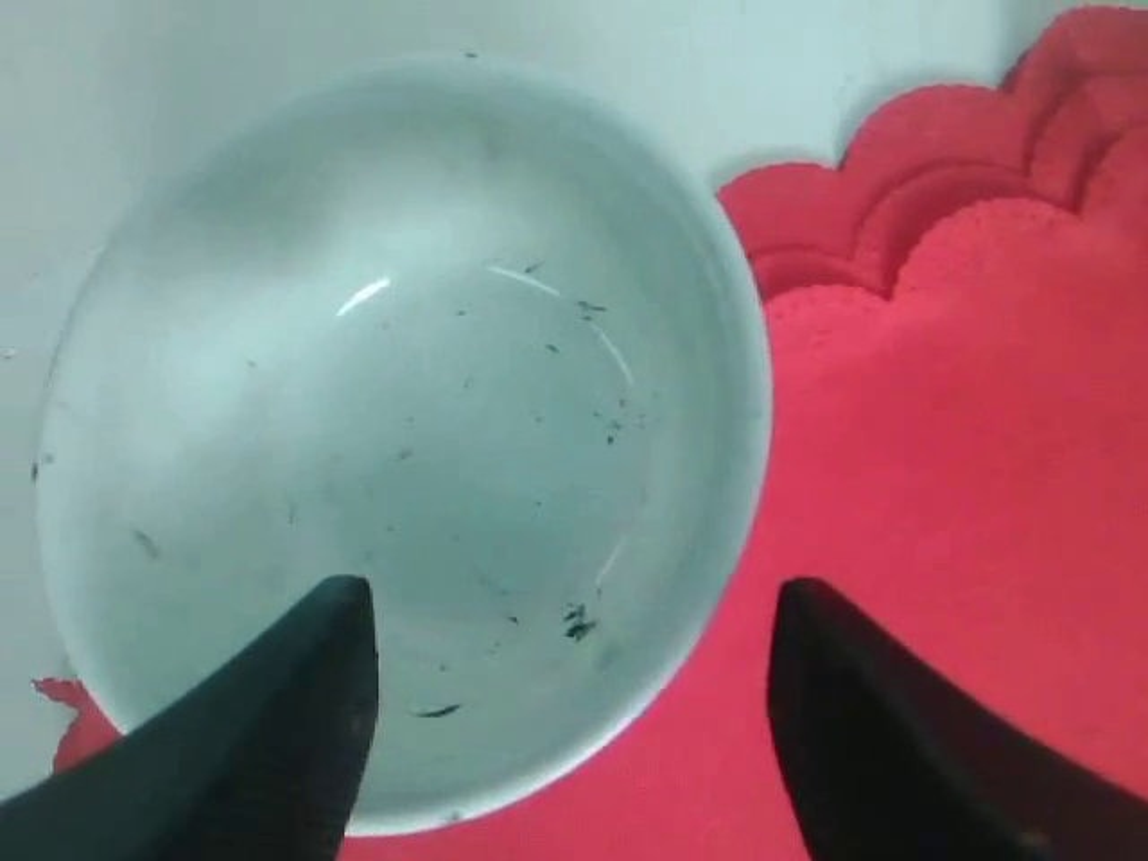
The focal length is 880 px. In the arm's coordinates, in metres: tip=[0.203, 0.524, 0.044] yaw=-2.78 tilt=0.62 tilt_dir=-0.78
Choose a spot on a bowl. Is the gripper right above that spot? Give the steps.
Bowl: pixel (427, 345)
Going straight down, the gripper lands at: (606, 638)
Offset right in the image ≈ -0.050 m
Offset up in the image ≈ 0.058 m
Image right, in the arm's axes = (cos(yaw), sin(yaw)) = (cos(-2.78), sin(-2.78)) = (-0.935, -0.354)
Image up, in the arm's axes = (-sin(yaw), cos(yaw)) = (0.354, -0.935)
Move = offset right * image right + offset up * image up = -0.050 * (-0.935, -0.354) + 0.058 * (0.354, -0.935) = (0.067, -0.037) m
New position = tip + move = (0.203, 0.524) + (0.067, -0.037) = (0.270, 0.487) m
Distance to move = sqrt(0.067^2 + (-0.037)^2) = 0.077 m
Lined up (within 0.02 m)? 0.077 >= 0.02, so no
